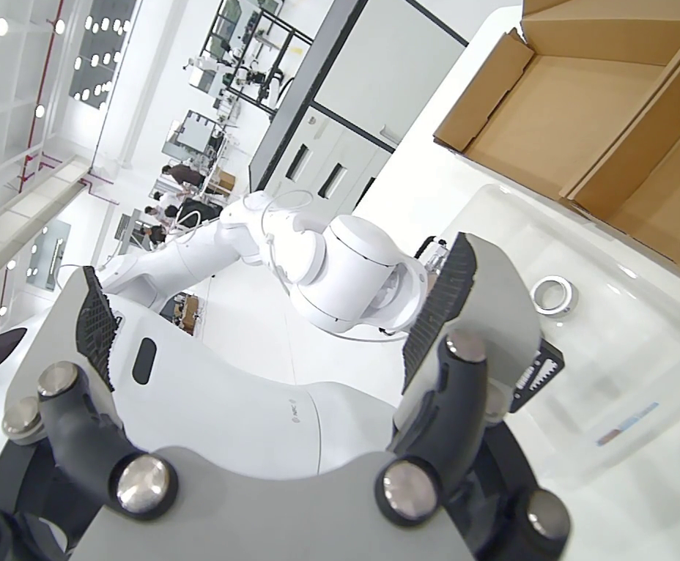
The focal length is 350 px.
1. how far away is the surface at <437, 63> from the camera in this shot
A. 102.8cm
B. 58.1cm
A.
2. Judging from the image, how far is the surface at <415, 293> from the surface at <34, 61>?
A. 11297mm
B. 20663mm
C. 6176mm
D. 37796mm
C.
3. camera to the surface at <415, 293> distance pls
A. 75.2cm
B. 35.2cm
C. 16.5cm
B.
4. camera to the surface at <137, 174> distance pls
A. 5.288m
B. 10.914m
A.
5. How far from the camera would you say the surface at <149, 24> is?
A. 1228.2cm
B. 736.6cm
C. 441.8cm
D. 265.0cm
C.
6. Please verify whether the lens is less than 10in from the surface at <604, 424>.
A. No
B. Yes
A.
